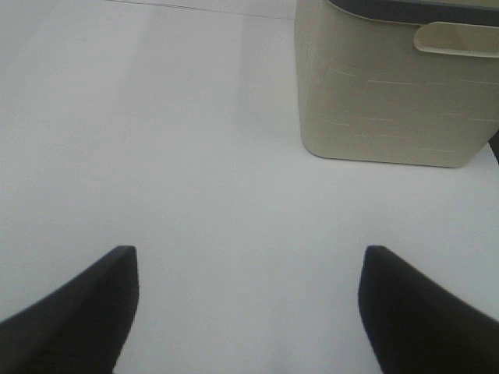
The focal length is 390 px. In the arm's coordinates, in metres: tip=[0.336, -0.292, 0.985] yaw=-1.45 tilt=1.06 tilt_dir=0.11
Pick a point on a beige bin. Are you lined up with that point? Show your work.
Beige bin: pixel (399, 75)
Spot straight below the gripper: below the picture
Gap right in the picture ≈ 0.127 m
Gap up in the picture ≈ 0.212 m
Picture right, in the arm's axes = (cos(yaw), sin(yaw)) = (cos(-1.45), sin(-1.45)) = (0.121, -0.993)
Picture up, in the arm's axes = (-sin(yaw), cos(yaw)) = (0.993, 0.121)
Move = gap right · picture right + gap up · picture up = 0.127 · (0.121, -0.993) + 0.212 · (0.993, 0.121) = (0.226, -0.100) m
New position = tip + move = (0.336, -0.292) + (0.226, -0.100) = (0.562, -0.392) m
Length of the move = √(0.226² + (-0.100)²) = 0.247 m
Lined up (within 0.02 m)? 0.247 ≥ 0.02, so no
